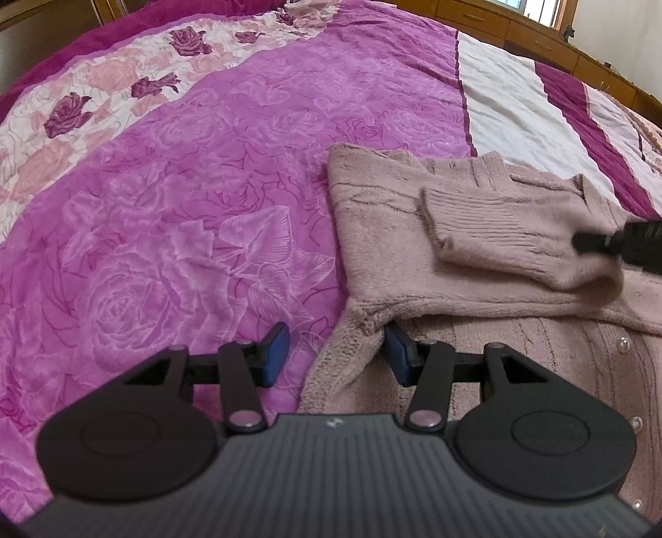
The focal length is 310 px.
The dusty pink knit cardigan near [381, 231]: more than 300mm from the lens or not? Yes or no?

no

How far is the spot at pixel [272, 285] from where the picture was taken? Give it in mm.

169mm

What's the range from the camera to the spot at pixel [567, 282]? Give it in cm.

17.8cm

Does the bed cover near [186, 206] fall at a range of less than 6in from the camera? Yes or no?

no

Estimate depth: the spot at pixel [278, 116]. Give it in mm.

324mm

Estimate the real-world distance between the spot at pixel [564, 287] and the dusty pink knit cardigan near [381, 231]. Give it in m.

0.145m

